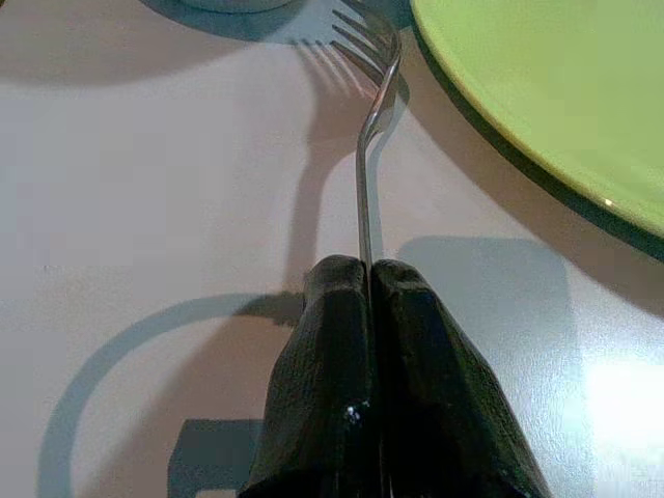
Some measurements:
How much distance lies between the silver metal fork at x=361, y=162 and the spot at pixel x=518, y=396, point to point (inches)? I get 3.1 inches.
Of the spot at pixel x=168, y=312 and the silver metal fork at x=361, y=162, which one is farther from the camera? I'd go with the silver metal fork at x=361, y=162.
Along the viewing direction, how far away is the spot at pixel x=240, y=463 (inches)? Looks like 3.6 inches.
